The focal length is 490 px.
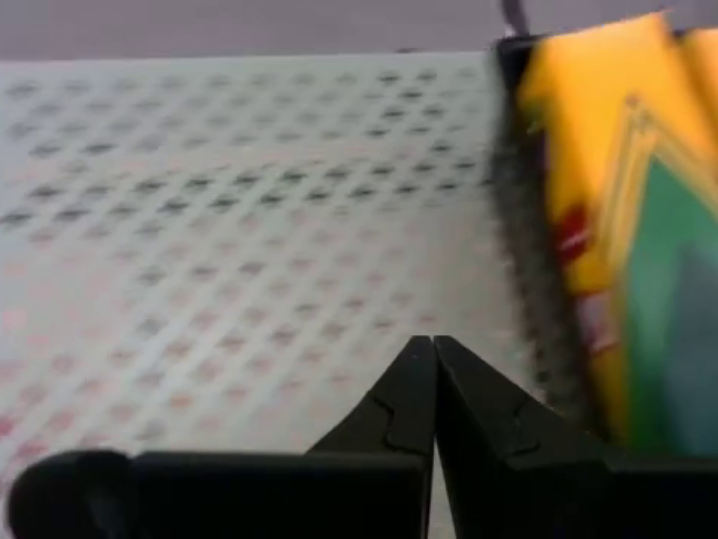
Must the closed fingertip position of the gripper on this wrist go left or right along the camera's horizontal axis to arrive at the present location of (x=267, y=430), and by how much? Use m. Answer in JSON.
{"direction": "left", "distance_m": 0.044}

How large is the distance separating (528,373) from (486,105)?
0.344 ft

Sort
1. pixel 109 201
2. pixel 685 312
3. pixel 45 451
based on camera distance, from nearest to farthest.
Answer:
pixel 685 312
pixel 45 451
pixel 109 201

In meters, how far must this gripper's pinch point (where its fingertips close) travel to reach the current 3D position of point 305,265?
0.07

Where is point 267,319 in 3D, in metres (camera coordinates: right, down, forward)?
(-0.029, 0.016, 0.157)

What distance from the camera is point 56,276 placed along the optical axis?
0.16 m

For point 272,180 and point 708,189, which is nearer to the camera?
point 708,189

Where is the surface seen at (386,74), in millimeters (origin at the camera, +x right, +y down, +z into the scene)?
(11, -77, 191)

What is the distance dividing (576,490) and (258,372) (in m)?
0.12

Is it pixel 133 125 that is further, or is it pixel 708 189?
pixel 133 125

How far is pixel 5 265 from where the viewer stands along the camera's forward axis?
15.6cm

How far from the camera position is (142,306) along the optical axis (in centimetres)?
15.5

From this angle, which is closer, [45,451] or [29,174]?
[45,451]

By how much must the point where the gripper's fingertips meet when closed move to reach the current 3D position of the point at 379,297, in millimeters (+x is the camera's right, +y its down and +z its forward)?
(-10, -10, 54)

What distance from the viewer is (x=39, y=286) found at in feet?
0.51

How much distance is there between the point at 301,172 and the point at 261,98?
34 mm

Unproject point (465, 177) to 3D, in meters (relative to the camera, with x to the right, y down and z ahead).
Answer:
(0.040, -0.034, 0.179)

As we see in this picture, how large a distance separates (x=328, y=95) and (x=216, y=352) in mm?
103

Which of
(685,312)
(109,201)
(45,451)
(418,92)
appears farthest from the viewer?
(418,92)

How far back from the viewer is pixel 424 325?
161 millimetres

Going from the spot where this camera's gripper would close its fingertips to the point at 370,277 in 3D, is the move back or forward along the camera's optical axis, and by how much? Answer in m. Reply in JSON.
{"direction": "forward", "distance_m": 0.056}

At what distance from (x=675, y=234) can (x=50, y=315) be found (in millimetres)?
179

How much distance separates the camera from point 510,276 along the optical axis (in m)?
0.17

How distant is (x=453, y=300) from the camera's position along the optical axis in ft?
0.54

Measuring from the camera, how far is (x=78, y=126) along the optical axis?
172 millimetres

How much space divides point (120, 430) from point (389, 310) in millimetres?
88

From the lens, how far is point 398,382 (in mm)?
79
